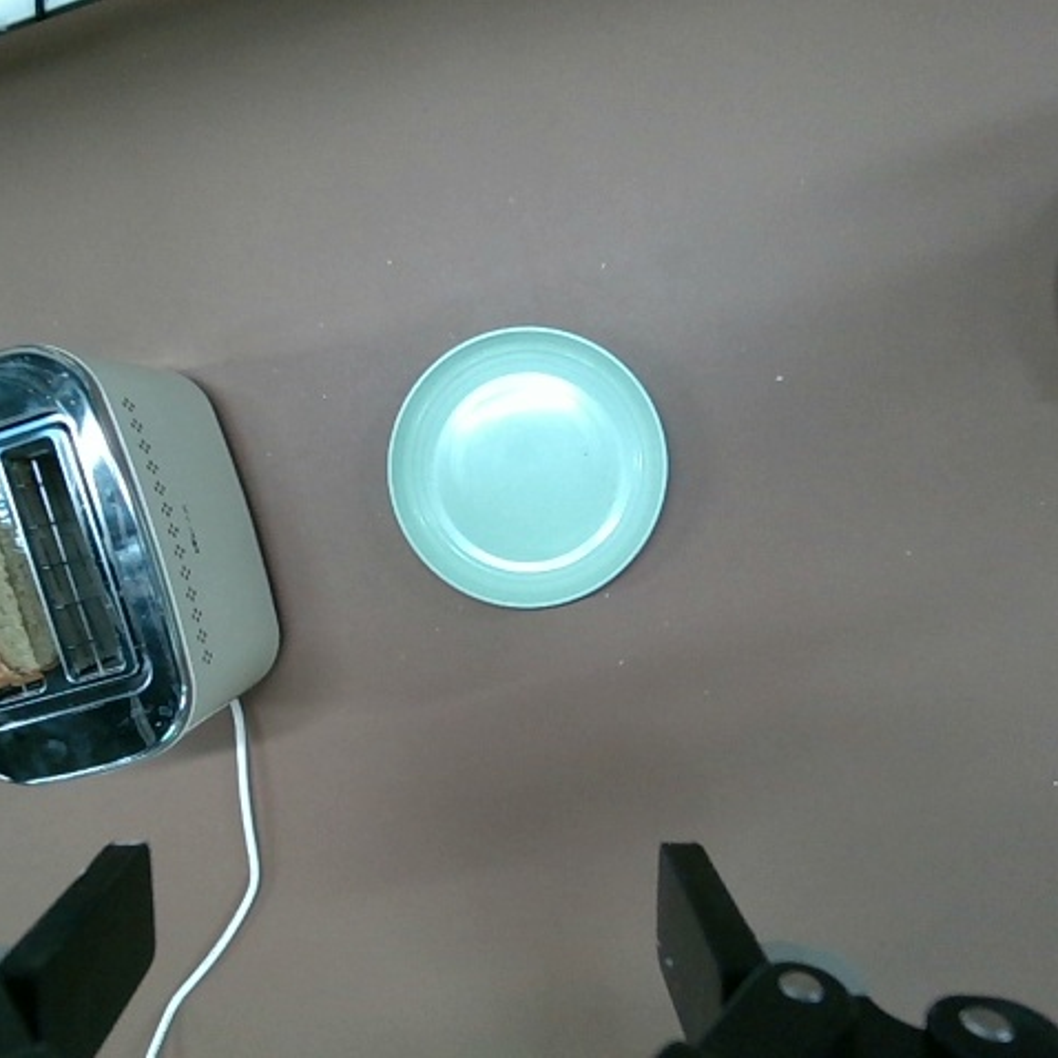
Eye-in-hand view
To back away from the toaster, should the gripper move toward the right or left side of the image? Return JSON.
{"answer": "right"}
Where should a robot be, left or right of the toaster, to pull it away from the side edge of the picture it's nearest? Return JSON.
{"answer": "right"}
